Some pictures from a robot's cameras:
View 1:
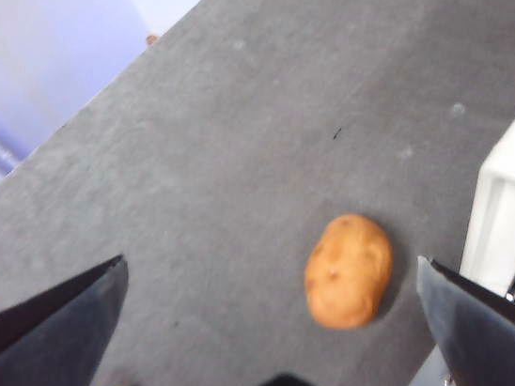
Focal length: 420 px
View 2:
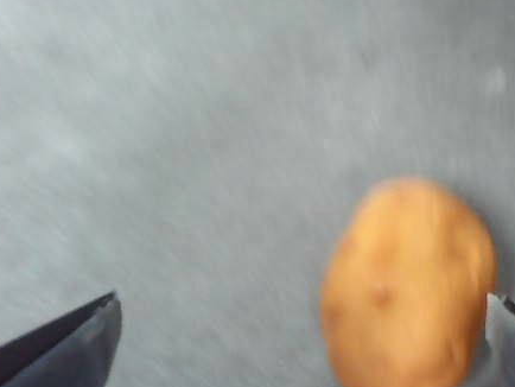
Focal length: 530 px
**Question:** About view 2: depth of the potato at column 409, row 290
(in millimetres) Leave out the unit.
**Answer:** 176

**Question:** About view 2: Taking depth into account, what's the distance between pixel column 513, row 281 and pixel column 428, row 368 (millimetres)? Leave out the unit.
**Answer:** 73

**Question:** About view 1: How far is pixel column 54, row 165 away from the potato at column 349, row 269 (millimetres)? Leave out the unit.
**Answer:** 401

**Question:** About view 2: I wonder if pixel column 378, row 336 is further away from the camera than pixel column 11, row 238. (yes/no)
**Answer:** No

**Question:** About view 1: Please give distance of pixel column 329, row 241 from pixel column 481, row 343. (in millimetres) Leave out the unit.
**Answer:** 225

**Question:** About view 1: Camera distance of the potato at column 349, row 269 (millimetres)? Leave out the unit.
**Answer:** 305

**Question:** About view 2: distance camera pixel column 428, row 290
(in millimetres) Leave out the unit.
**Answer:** 175

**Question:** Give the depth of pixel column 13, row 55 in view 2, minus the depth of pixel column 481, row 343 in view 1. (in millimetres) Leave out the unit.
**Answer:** 311

